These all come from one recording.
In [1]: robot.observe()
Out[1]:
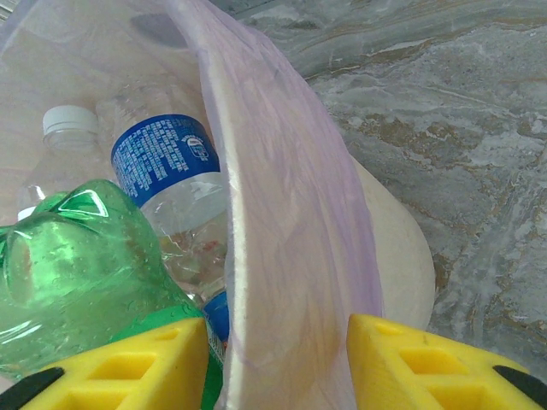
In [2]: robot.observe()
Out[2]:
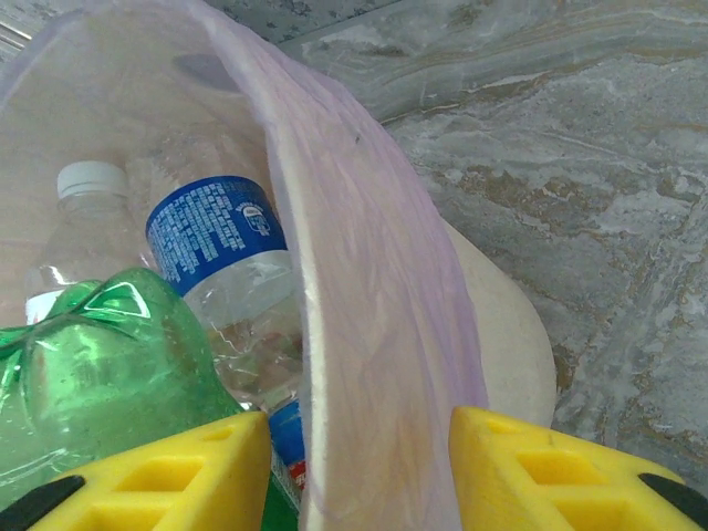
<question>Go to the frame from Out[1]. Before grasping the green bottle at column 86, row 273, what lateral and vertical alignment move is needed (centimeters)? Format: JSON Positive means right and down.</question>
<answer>{"right_cm": -6.4, "down_cm": -0.4}</answer>
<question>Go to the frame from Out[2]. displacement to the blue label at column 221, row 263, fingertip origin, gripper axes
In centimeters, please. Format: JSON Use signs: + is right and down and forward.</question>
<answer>{"right_cm": -5.2, "down_cm": -0.3, "forward_cm": 8.0}</answer>
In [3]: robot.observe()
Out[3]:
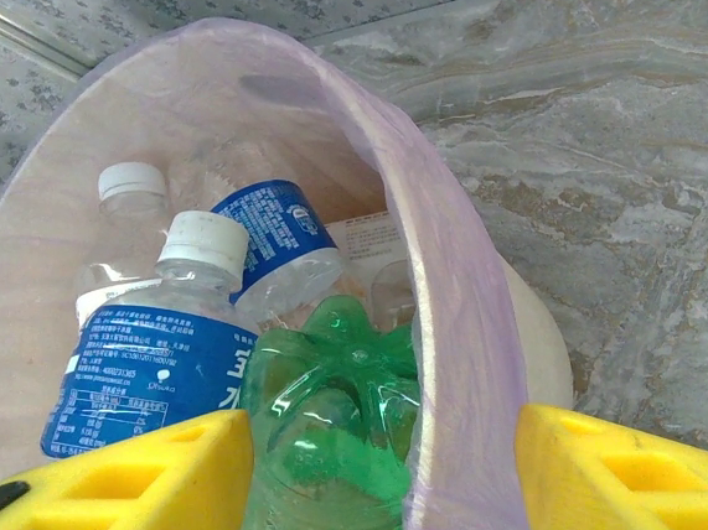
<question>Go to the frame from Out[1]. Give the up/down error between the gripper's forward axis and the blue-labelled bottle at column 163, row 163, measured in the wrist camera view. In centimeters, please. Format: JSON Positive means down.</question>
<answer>{"down_cm": -2.0}</answer>
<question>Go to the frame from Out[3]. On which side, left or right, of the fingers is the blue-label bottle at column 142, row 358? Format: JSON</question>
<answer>{"answer": "left"}</answer>
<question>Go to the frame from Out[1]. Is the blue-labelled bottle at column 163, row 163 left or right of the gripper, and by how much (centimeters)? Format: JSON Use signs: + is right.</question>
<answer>{"right_cm": -5.5}</answer>
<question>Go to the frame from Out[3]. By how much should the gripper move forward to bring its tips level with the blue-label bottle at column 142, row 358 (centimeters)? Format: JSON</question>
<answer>{"answer_cm": 4.6}</answer>
